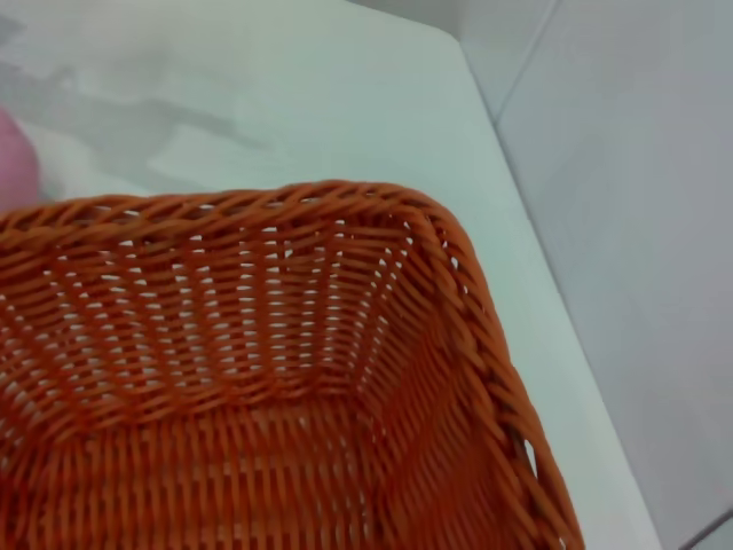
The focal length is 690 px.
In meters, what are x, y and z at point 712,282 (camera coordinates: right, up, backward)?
(0.164, -0.003, -0.338)

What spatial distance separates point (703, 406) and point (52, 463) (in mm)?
295

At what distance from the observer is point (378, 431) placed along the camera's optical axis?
13.06 inches

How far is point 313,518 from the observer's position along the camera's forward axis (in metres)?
0.305

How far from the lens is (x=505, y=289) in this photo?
0.462 metres

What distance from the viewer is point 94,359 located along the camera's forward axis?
29.2 cm

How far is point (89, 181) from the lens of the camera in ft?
1.336

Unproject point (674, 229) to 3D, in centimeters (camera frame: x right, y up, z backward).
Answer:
(15.9, 2.5, -37.1)

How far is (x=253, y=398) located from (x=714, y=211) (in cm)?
24.3

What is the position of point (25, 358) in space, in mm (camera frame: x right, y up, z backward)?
(-137, -32, -276)

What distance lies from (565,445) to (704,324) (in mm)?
98

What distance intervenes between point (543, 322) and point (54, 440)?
29.1cm

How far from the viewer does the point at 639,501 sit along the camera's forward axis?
1.202 ft

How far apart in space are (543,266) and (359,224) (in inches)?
9.62

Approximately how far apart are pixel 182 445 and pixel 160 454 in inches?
0.40

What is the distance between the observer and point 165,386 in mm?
315

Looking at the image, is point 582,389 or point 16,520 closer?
point 16,520

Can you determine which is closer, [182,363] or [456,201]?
[182,363]

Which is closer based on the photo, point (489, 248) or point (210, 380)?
point (210, 380)

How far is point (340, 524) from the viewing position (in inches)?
12.10

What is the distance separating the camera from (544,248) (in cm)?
50.5
